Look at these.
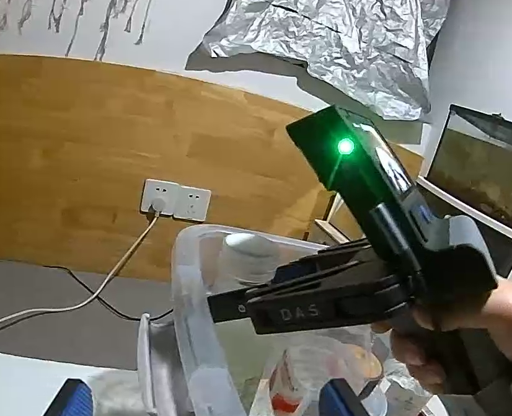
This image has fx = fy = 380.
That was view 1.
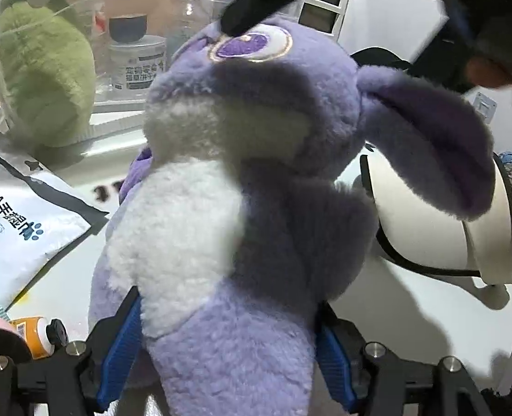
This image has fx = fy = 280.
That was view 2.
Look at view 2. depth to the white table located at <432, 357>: 16.6 centimetres.
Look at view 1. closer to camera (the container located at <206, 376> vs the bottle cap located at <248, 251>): The container.
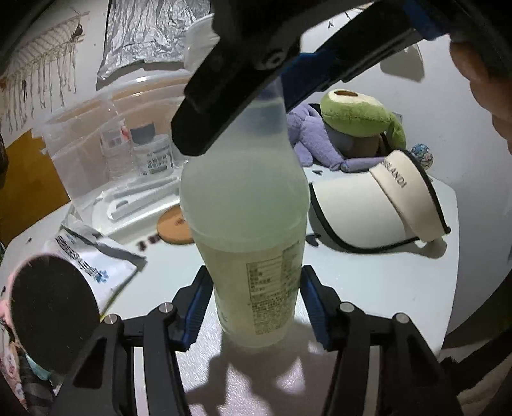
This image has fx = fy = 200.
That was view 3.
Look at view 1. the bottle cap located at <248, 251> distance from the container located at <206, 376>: 16.8 centimetres.
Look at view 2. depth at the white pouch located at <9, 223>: 15.6 centimetres.
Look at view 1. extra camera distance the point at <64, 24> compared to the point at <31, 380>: 42.1 centimetres.
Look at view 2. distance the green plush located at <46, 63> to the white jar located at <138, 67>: 18.3 centimetres.
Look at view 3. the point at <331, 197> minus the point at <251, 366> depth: 10.9 centimetres.
